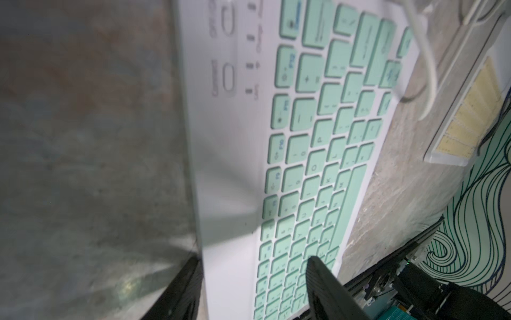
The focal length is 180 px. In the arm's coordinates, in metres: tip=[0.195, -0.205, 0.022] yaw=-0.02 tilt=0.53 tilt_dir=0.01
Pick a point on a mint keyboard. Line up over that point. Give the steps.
Mint keyboard: at (338, 70)
Going straight down, the gripper lands at: (241, 245)
Error right in the image ≈ 0.055 m
Error up in the image ≈ 0.087 m
Image right, in the arm's axes = (cos(yaw), sin(yaw)) = (cos(-0.02), sin(-0.02)) = (1.000, -0.020)
Image up, in the arm's axes = (-sin(yaw), cos(yaw)) = (0.020, 1.000)
Move = error right × image right + error up × image up = 0.055 × (1.000, -0.020) + 0.087 × (0.020, 1.000) = (0.057, 0.086) m
Goal = tip + move = (0.195, -0.205) + (0.057, 0.086) = (0.252, -0.119) m
Distance to move = √(0.057² + 0.086²) = 0.103 m
Already lined up (within 0.02 m)? 0.103 ≥ 0.02, so no
